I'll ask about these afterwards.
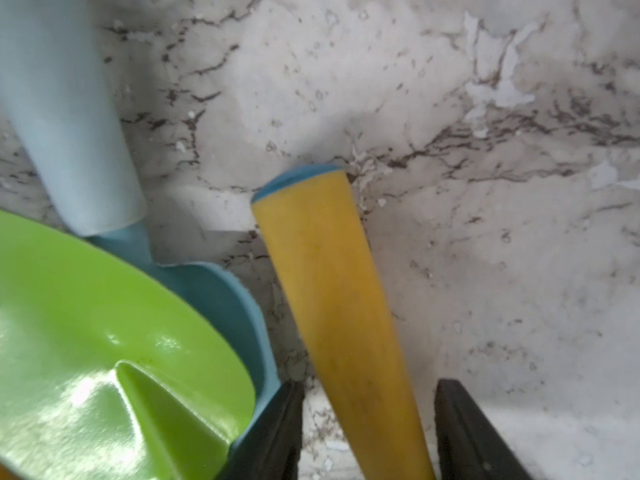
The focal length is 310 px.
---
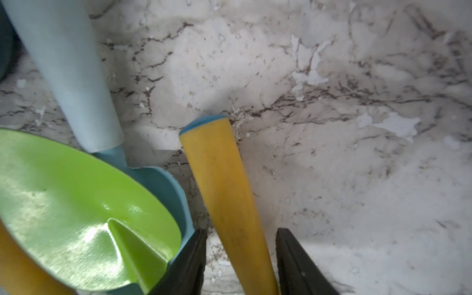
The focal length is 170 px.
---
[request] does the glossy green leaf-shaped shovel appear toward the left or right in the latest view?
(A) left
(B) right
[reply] A
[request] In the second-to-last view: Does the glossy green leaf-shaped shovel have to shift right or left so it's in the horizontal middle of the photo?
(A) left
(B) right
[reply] B
